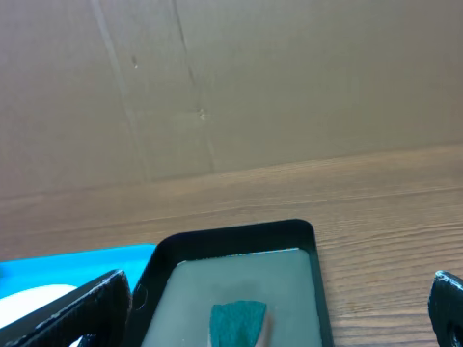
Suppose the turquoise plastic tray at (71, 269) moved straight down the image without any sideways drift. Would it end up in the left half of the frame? yes
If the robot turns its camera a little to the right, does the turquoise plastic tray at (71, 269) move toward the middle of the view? no
